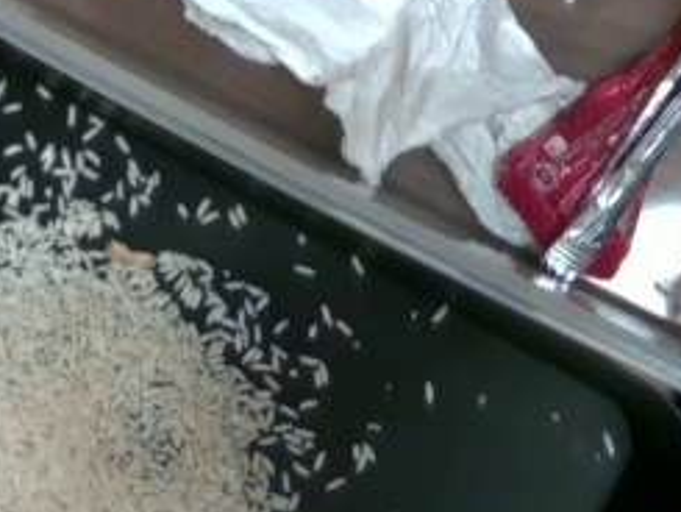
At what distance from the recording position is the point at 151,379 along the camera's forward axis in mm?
297

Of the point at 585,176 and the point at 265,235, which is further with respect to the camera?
the point at 265,235

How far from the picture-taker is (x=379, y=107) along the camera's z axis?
252 millimetres

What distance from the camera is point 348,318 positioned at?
0.955 ft

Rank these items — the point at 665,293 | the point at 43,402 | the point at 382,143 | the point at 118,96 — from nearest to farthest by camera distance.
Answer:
the point at 118,96 < the point at 382,143 < the point at 665,293 < the point at 43,402

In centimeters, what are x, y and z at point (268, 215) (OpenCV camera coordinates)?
(-2.4, -1.3, 29.4)

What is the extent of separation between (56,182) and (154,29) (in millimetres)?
61

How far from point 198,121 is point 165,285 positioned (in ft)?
0.320

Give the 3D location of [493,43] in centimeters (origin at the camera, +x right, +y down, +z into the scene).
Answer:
(4.4, -6.1, 25.6)

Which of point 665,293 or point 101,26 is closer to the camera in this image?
point 665,293

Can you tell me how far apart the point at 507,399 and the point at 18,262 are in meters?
0.167

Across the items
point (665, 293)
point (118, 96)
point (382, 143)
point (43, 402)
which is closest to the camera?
point (118, 96)

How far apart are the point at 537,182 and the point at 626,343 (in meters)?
0.085

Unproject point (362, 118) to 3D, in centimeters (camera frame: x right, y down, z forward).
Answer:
(0.6, -3.9, 25.3)

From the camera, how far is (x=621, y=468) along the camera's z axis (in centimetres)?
28.1

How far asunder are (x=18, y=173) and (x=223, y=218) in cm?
7.3

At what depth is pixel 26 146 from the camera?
11.97 inches

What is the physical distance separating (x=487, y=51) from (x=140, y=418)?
16.0 centimetres

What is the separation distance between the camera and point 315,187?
0.670 feet

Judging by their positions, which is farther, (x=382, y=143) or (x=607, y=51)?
(x=607, y=51)

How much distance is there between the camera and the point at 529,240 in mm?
273

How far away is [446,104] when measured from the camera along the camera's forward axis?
250 millimetres

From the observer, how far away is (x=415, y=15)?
251 mm
